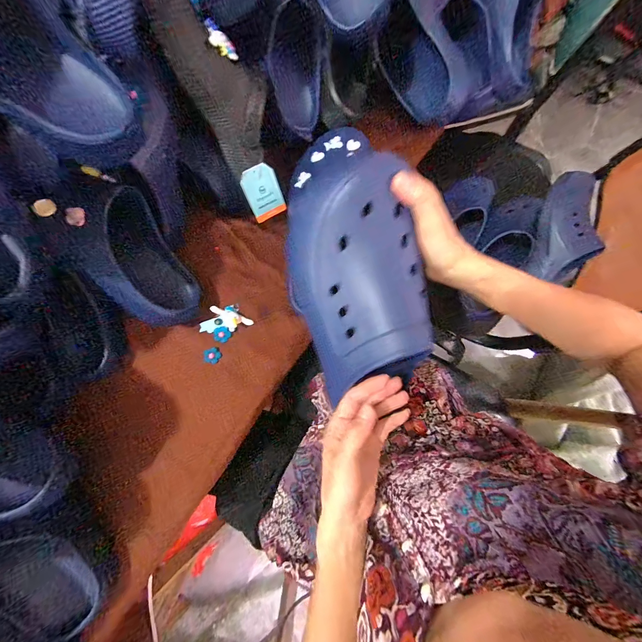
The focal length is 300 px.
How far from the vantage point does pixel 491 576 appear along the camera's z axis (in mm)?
202

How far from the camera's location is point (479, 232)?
64.9 cm

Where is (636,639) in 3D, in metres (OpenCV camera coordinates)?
(0.148, 0.149, 0.142)

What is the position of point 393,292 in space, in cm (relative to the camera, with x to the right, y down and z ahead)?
(6.6, -2.6, 27.6)

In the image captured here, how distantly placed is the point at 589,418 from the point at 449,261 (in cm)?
32.9

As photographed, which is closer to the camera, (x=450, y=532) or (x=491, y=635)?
(x=491, y=635)

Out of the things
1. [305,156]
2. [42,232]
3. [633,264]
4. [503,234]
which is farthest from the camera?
[633,264]

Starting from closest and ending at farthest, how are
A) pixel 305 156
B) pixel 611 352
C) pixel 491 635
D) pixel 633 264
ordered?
1. pixel 491 635
2. pixel 611 352
3. pixel 305 156
4. pixel 633 264

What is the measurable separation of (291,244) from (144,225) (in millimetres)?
261

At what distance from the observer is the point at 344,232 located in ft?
0.872

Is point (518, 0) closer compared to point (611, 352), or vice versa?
point (611, 352)

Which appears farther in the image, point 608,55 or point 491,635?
point 608,55

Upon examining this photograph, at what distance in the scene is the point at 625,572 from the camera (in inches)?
6.31

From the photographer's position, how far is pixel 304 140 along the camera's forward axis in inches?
19.01

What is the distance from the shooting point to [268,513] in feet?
1.633

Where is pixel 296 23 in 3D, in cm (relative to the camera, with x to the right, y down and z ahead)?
(-3.3, -40.4, 41.2)

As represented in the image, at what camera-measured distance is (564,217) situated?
1.850 feet

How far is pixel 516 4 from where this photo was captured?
490 millimetres

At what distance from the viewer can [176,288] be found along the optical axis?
0.447 meters

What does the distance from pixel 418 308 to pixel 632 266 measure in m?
1.271

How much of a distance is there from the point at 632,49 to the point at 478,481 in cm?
191.1

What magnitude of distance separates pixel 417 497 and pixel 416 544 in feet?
0.128

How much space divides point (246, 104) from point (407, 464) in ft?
1.588
